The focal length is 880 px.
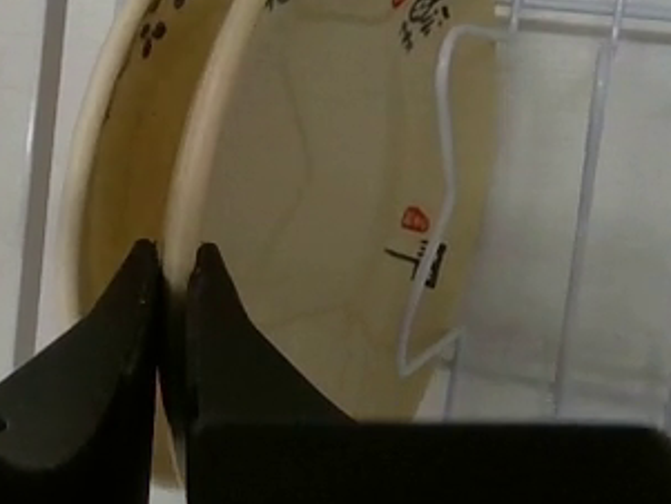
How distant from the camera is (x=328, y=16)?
0.180 meters

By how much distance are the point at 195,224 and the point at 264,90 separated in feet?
0.141

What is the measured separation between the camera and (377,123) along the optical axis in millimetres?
209

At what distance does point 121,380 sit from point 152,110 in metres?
0.102

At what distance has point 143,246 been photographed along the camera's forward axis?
13.7 centimetres

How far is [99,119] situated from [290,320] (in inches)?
2.50

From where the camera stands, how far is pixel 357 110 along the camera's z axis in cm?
20.0

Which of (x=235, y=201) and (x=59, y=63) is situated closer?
(x=235, y=201)

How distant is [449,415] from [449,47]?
131mm

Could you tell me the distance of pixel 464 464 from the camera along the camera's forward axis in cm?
3.4

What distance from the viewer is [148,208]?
17.9 cm

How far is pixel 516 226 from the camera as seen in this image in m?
0.286

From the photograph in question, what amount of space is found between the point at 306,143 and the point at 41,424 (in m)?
0.121

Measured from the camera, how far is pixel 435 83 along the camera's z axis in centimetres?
22.5

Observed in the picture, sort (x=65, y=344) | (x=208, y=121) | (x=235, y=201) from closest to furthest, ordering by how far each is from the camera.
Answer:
1. (x=65, y=344)
2. (x=208, y=121)
3. (x=235, y=201)

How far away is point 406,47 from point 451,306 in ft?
0.279

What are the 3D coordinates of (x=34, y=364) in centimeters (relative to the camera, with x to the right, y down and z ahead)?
(-3.1, 1.2, 8.9)

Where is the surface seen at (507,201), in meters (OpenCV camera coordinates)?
(0.053, -0.016, 0.285)

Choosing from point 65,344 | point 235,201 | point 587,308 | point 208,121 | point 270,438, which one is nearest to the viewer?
point 270,438

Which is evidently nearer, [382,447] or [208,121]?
[382,447]

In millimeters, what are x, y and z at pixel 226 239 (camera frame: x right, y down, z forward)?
(-21, -2, 168)

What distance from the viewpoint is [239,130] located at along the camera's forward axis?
0.542 ft

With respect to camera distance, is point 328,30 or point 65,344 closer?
point 65,344
